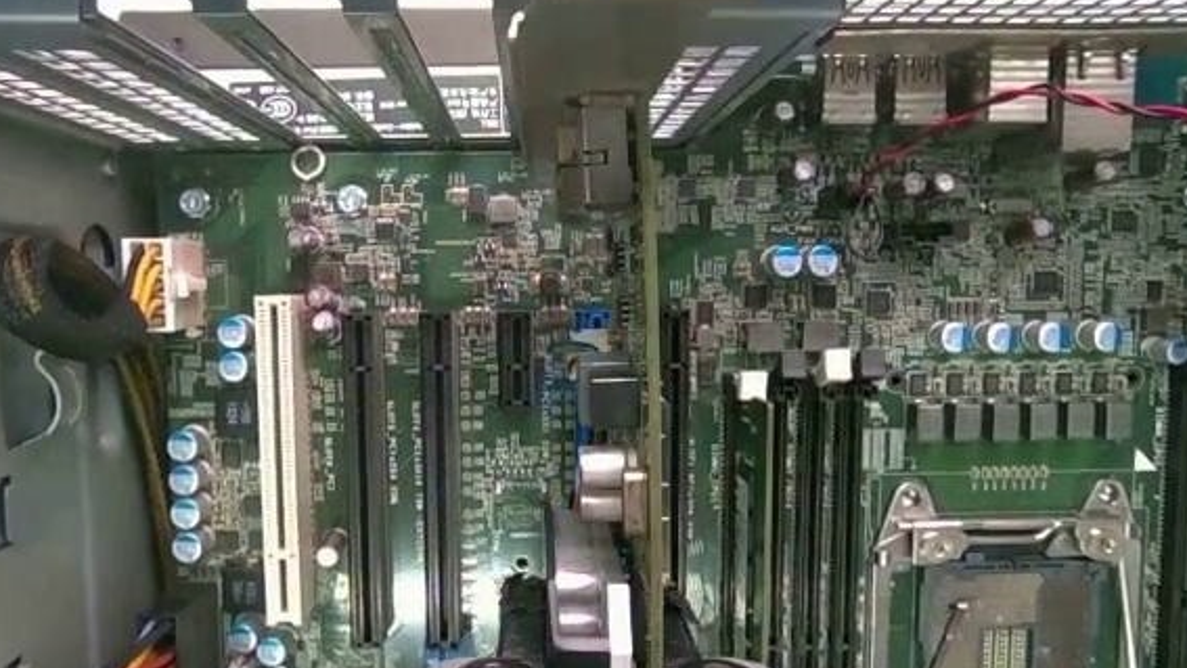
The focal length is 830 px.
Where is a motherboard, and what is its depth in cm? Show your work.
Location: (917, 354)
Edges: (170, 373), (1166, 447)
Size in pixels = √((1166 − 170)² + (447 − 373)²) = 999 px
True size ≈ 27.4 cm
Distance = focal length × true size ÷ size in pixels = 830 × 27.4 ÷ 999 = 22.8 cm
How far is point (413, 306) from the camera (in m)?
0.22
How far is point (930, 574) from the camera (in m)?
0.22
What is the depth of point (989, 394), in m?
0.22
